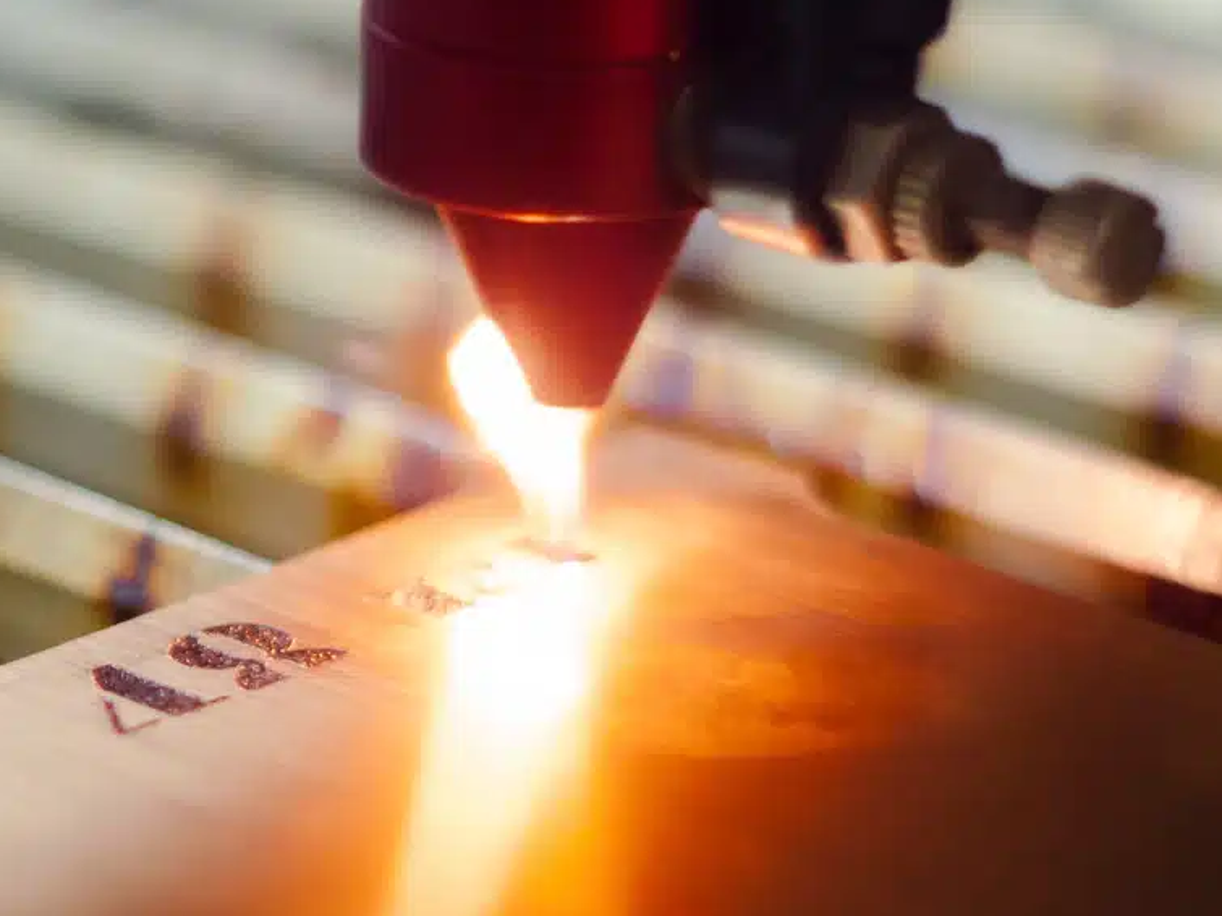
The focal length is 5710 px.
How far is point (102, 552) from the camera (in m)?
0.480
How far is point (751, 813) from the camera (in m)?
0.412
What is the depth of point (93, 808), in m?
0.412
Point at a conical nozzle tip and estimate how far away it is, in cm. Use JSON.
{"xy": [568, 293], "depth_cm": 40.7}
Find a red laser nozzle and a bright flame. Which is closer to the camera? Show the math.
Red laser nozzle: at (555, 44), depth ≈ 39.3 cm
Bright flame: at (521, 428), depth ≈ 46.1 cm
Comparison: 39.3 < 46.1
Closer to the camera: red laser nozzle
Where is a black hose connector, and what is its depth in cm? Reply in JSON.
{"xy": [861, 104], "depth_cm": 39.2}
